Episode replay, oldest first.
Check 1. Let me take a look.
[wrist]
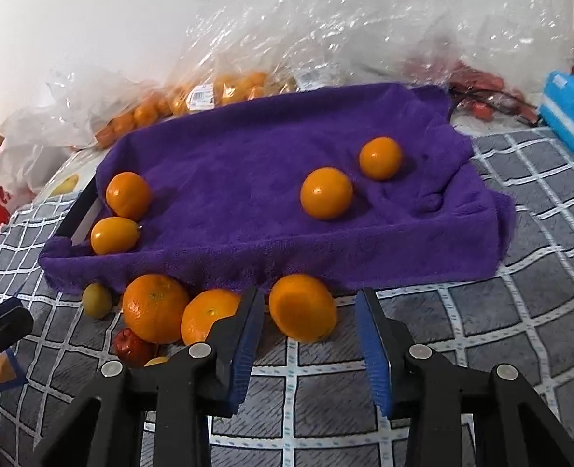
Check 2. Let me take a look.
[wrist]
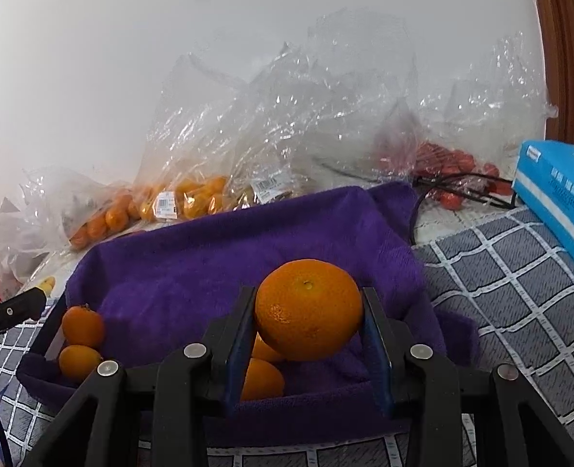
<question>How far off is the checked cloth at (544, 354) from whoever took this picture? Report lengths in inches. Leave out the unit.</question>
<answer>4.6</answer>
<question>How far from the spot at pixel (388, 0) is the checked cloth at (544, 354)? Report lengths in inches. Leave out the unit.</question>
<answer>17.3</answer>
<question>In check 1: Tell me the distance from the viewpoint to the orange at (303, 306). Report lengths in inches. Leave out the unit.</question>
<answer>5.3</answer>
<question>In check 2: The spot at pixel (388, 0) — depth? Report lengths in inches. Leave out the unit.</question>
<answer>11.9</answer>
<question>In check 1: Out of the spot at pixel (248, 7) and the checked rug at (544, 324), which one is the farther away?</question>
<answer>spot at pixel (248, 7)</answer>
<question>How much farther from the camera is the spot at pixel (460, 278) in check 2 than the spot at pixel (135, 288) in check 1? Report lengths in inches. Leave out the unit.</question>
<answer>1.9</answer>
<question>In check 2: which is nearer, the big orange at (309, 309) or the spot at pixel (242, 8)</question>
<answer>big orange at (309, 309)</answer>
